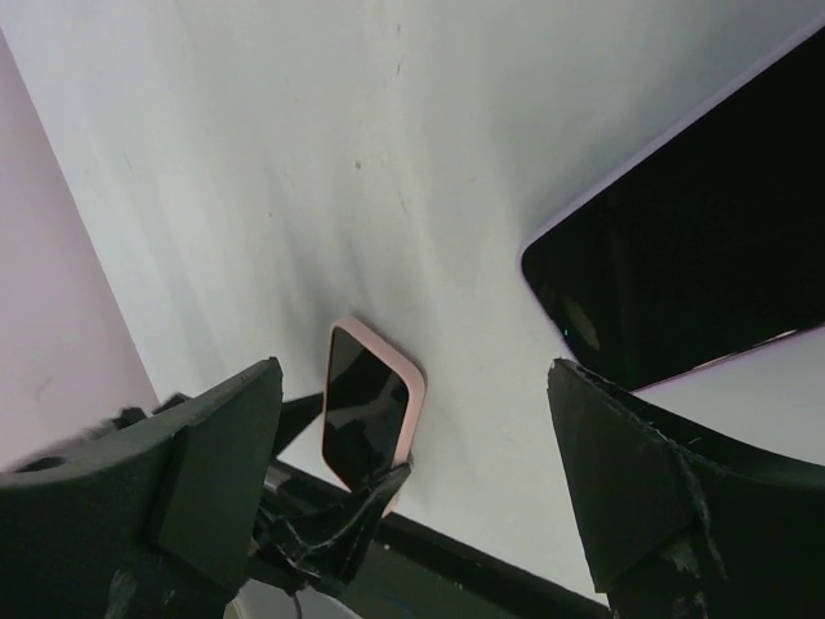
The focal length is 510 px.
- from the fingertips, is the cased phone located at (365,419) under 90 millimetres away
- No
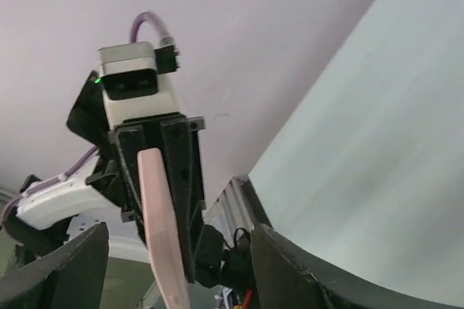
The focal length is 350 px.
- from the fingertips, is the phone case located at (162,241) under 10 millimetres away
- No
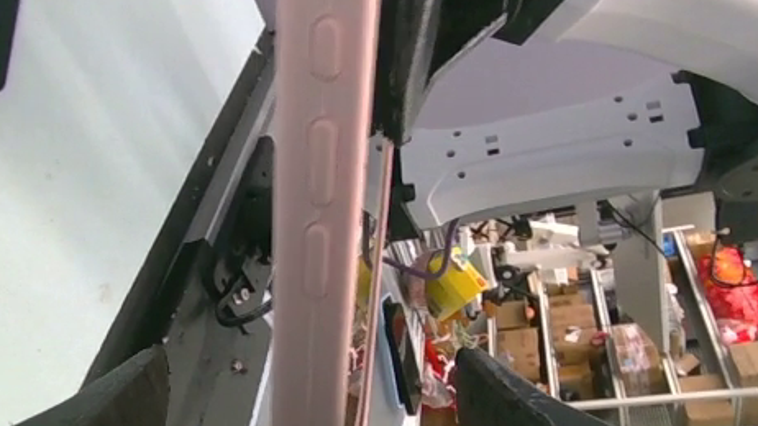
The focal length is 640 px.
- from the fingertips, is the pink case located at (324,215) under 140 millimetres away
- Yes
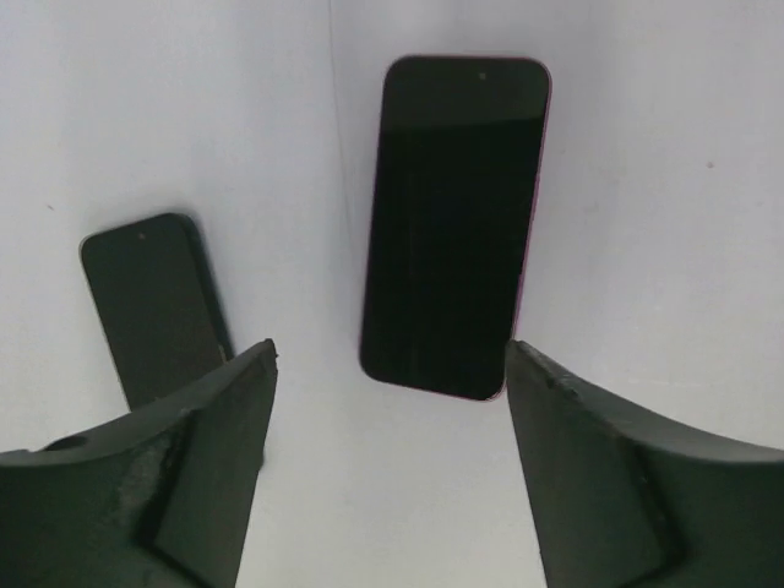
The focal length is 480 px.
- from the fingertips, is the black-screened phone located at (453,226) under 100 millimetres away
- Yes
